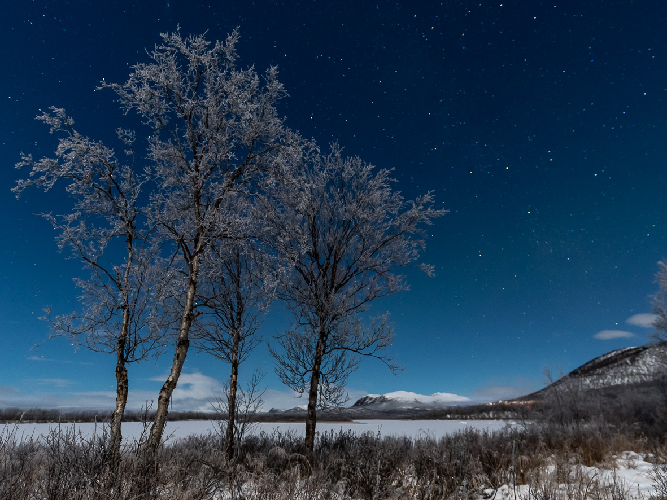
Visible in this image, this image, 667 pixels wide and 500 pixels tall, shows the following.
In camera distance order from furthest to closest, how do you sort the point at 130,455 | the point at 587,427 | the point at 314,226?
the point at 587,427 > the point at 314,226 > the point at 130,455

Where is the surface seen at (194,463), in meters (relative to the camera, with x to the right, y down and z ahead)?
(-2.67, 4.17, 8.48)

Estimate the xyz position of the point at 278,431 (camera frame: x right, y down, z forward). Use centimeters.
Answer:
(-208, 717, 1681)

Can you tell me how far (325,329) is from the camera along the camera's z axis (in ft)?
35.1

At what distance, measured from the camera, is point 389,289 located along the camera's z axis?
1147cm

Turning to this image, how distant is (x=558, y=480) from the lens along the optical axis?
15.4ft

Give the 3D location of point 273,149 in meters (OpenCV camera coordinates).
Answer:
(-1.37, -2.38, 10.13)

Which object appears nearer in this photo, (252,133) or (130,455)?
(130,455)

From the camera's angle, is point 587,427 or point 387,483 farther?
point 587,427

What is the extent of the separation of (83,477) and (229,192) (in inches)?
235

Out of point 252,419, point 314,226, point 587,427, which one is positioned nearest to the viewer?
point 252,419

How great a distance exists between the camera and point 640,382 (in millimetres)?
41435

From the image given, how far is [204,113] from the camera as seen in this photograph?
972 centimetres

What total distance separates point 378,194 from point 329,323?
3752 mm

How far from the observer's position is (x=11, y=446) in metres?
7.34

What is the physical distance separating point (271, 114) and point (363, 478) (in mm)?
7944

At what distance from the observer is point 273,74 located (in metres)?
10.1

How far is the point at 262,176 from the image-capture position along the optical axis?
10.2 metres

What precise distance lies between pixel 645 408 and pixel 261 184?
28127 mm

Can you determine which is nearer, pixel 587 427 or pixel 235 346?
pixel 235 346

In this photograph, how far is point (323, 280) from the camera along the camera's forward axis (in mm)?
11280

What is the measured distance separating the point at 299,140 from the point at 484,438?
10185 mm

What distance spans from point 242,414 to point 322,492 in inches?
146
